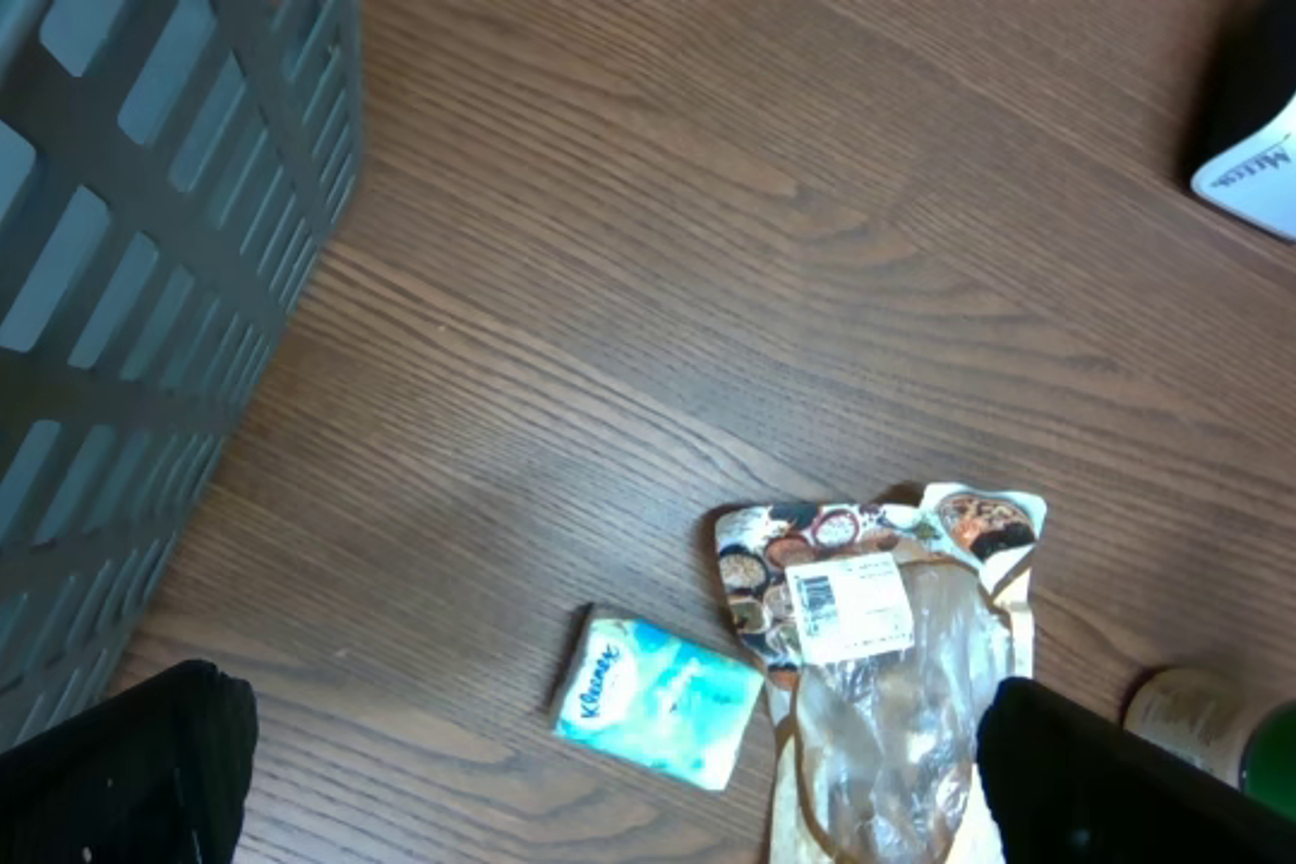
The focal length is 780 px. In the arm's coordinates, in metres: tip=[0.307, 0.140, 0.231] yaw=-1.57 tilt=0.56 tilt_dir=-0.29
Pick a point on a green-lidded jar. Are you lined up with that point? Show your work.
Green-lidded jar: pixel (1285, 747)
Going straight down, the gripper lands at: (503, 558)
Error right in the picture ≈ 0.305 m
Error up in the picture ≈ -0.069 m
Picture right, in the arm's axes = (cos(yaw), sin(yaw)) = (cos(-1.57), sin(-1.57)) = (0.001, -1.000)
Picture up, in the arm's axes = (-sin(yaw), cos(yaw)) = (1.000, 0.001)
Move = error right × picture right + error up × picture up = 0.305 × (0.001, -1.000) + (-0.069) × (1.000, 0.001) = (-0.069, -0.305) m
Goal = tip + move = (0.307, 0.140) + (-0.069, -0.305) = (0.238, -0.165) m
Distance to move = √((-0.069)² + (-0.305)²) = 0.313 m
Lined up (within 0.02 m)? 0.313 ≥ 0.02, so no
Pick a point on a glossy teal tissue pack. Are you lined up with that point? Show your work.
Glossy teal tissue pack: pixel (656, 697)
Going straight down, the gripper lands at: (503, 558)
Error right in the picture ≈ 0.060 m
Error up in the picture ≈ -0.053 m
Picture right, in the arm's axes = (cos(yaw), sin(yaw)) = (cos(-1.57), sin(-1.57)) = (0.001, -1.000)
Picture up, in the arm's axes = (-sin(yaw), cos(yaw)) = (1.000, 0.001)
Move = error right × picture right + error up × picture up = 0.060 × (0.001, -1.000) + (-0.053) × (1.000, 0.001) = (-0.053, -0.060) m
Goal = tip + move = (0.307, 0.140) + (-0.053, -0.060) = (0.254, 0.080) m
Distance to move = √((-0.053)² + (-0.060)²) = 0.080 m
Lined up (within 0.02 m)? 0.080 ≥ 0.02, so no
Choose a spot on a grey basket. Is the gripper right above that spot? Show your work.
Grey basket: pixel (102, 147)
Going straight down, the gripper lands at: (503, 558)
Error right in the picture ≈ -0.076 m
Error up in the picture ≈ 0.081 m
Picture right, in the arm's axes = (cos(yaw), sin(yaw)) = (cos(-1.57), sin(-1.57)) = (0.001, -1.000)
Picture up, in the arm's axes = (-sin(yaw), cos(yaw)) = (1.000, 0.001)
Move = error right × picture right + error up × picture up = -0.076 × (0.001, -1.000) + 0.081 × (1.000, 0.001) = (0.081, 0.076) m
Goal = tip + move = (0.307, 0.140) + (0.081, 0.076) = (0.388, 0.216) m
Distance to move = √(0.081² + 0.076²) = 0.111 m
Lined up (within 0.02 m)? 0.111 ≥ 0.02, so no
